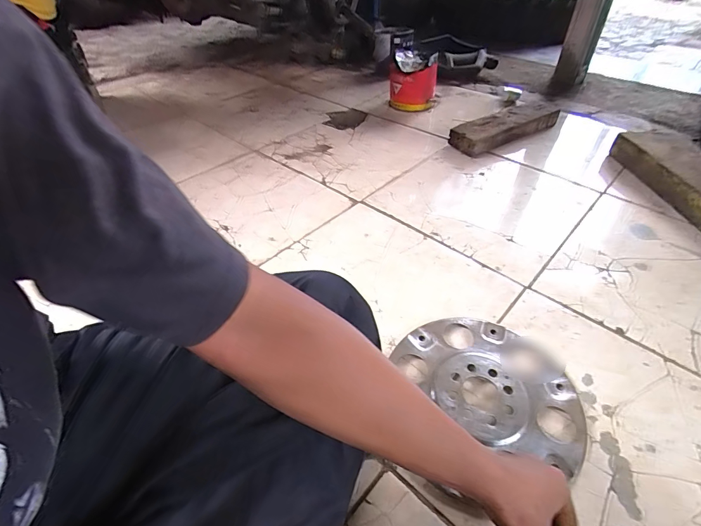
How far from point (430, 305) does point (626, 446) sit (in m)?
0.316

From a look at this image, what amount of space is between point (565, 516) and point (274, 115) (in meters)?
1.244

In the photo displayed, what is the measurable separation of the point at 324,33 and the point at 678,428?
4.000 ft

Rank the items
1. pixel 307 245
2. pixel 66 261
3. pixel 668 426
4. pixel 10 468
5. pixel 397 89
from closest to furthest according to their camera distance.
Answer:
pixel 66 261
pixel 10 468
pixel 668 426
pixel 307 245
pixel 397 89

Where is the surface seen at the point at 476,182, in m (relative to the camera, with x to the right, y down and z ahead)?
(0.313, -0.199, 0.930)

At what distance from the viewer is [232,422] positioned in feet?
1.038

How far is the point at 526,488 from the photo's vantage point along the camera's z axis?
32.1cm

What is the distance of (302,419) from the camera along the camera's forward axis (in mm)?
294

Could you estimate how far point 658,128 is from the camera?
1041 mm

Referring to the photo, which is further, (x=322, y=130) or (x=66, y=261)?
(x=322, y=130)

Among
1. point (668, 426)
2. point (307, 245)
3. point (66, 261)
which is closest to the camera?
point (66, 261)

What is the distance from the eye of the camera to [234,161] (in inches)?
41.32

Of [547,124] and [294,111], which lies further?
[294,111]

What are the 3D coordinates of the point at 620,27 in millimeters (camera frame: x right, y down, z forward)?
(1258, -1099, 1744)

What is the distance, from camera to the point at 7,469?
8.93 inches

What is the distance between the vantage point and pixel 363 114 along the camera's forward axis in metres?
1.293

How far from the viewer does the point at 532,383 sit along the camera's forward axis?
526 millimetres

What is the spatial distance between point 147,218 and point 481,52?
1.487 meters

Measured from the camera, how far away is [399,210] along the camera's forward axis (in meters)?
0.853

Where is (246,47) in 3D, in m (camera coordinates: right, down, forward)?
(-0.475, -0.989, 1.713)

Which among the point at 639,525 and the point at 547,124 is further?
the point at 547,124

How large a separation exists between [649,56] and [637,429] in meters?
1.640

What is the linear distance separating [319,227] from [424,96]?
672 mm
